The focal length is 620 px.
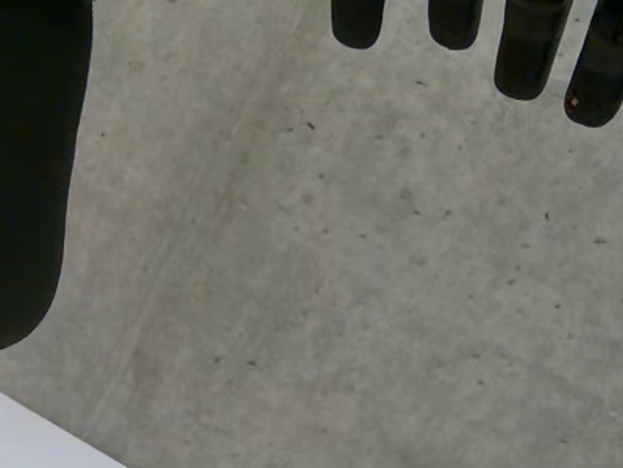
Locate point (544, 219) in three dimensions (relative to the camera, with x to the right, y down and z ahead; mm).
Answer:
(238, -15, 621)

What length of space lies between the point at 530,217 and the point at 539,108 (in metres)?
0.113

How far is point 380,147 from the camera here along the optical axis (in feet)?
2.154

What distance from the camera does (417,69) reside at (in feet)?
2.152

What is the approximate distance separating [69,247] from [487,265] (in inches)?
18.33

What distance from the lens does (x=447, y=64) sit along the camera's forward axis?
65.0cm

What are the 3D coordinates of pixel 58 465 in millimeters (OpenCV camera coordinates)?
(-252, 232, 609)

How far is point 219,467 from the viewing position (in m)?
0.659

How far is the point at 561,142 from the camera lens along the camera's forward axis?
624 millimetres

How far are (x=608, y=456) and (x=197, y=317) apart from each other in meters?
0.449

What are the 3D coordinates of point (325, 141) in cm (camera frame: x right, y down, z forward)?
(1.6, -9.9, 66.8)

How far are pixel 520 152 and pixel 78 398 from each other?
552mm

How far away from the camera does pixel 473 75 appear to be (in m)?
0.645

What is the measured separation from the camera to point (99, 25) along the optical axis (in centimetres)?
72.7

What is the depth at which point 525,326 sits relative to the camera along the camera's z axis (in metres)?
0.616

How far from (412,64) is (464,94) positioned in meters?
0.063

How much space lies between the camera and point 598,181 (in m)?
0.614

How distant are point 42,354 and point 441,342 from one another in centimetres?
44.8
